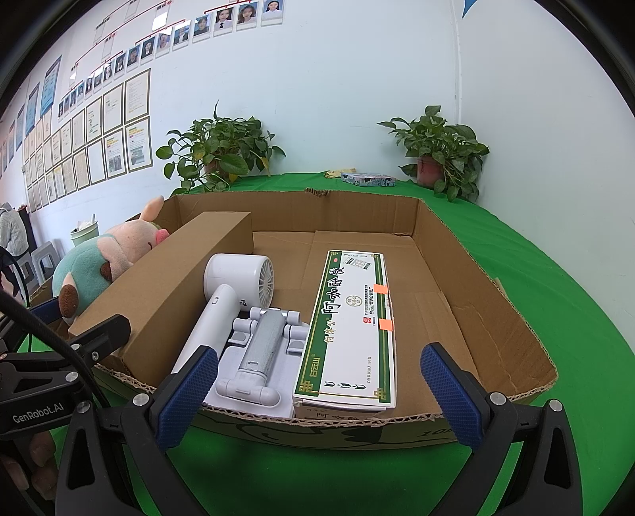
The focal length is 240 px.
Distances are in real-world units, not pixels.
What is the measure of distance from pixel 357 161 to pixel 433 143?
1.303 feet

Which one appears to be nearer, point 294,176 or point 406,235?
point 406,235

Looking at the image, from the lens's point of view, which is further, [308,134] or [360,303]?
[308,134]

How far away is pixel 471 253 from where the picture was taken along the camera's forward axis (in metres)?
0.394

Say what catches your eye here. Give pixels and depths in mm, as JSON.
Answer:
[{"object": "carton", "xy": [457, 254], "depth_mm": 239}]

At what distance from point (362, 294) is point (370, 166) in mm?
1056

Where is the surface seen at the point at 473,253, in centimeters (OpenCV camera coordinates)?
(29.0, -4.6, 39.1)

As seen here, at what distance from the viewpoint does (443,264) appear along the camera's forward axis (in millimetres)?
272

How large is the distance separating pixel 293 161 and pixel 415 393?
1.164m

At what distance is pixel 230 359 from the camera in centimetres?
17.3

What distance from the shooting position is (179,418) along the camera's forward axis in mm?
67

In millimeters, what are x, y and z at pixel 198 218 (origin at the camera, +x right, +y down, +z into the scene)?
(-165, -83, 303)

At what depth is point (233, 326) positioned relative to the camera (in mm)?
197

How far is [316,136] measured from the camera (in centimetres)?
102.4

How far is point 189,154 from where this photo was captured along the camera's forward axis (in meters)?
0.858

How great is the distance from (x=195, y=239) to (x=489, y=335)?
30.2cm

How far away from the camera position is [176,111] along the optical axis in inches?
37.88
